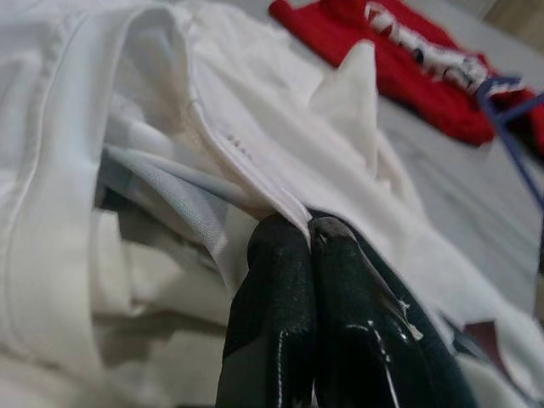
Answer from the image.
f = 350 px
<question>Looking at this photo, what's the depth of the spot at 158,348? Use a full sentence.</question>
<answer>The distance between the lens and the spot at 158,348 is 4.5 inches.</answer>
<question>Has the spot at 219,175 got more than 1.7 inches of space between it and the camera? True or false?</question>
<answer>true</answer>
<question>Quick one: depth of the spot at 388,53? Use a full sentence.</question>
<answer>From the lens, the spot at 388,53 is about 16.3 inches away.</answer>
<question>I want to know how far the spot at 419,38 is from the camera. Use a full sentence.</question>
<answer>From the viewpoint of this photo, the spot at 419,38 is 17.5 inches away.</answer>
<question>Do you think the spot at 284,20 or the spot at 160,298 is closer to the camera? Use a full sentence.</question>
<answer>Measured from the camera, the closer of the spot at 284,20 and the spot at 160,298 is the spot at 160,298.</answer>
